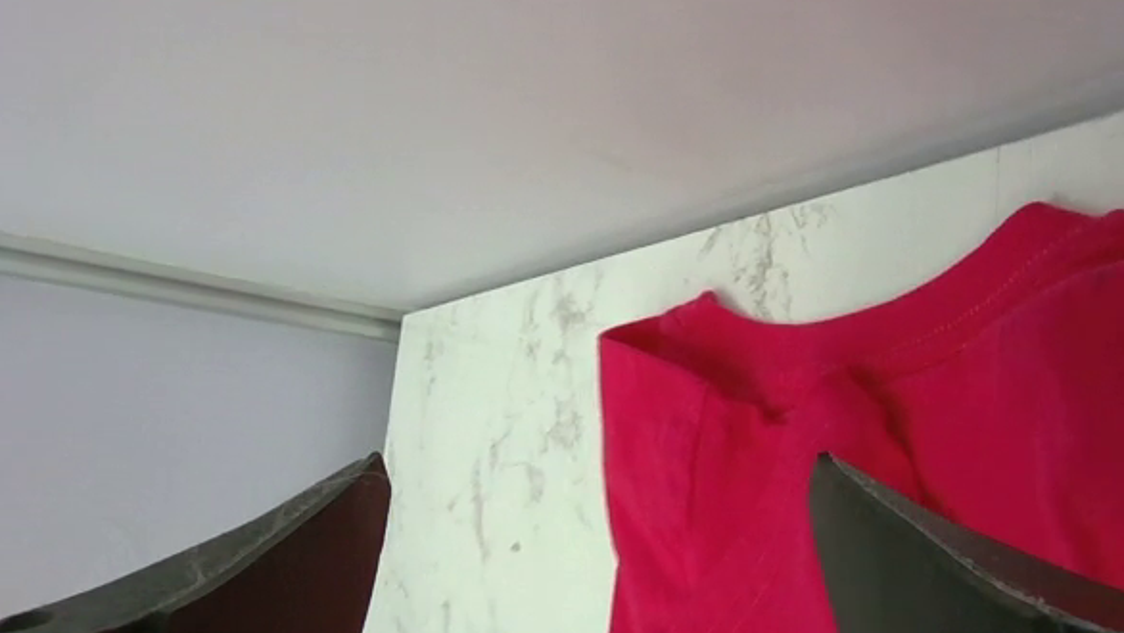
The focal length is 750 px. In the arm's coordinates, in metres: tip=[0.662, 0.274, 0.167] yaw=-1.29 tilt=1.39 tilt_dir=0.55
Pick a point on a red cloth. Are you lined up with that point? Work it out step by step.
Red cloth: pixel (1034, 394)
Going straight down, the gripper lands at: (942, 533)
Gap right in the image ≈ 0.035 m
Gap up in the image ≈ 0.032 m
Image right, in the arm's axes = (cos(yaw), sin(yaw)) = (cos(-1.29), sin(-1.29)) = (0.277, -0.961)
Image up, in the arm's axes = (-sin(yaw), cos(yaw)) = (0.961, 0.277)
Move = gap right × image right + gap up × image up = 0.035 × (0.277, -0.961) + 0.032 × (0.961, 0.277) = (0.040, -0.025) m
New position = tip + move = (0.662, 0.274) + (0.040, -0.025) = (0.702, 0.249) m
Distance to move = √(0.040² + (-0.025)²) = 0.047 m
Lined up (within 0.02 m)? 0.047 ≥ 0.02, so no
